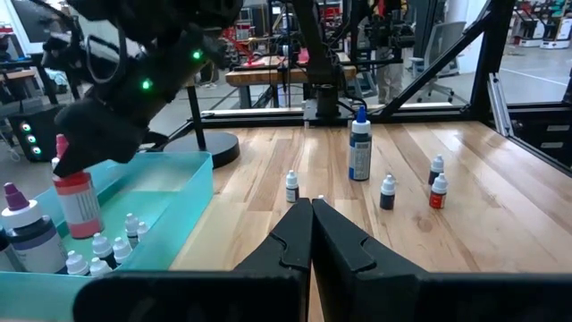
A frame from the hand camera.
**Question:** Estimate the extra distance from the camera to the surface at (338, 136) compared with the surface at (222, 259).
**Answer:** about 0.340 m

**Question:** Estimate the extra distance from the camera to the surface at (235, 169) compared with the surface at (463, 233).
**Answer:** about 0.203 m

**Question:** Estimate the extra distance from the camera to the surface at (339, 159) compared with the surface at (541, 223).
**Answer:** about 0.199 m

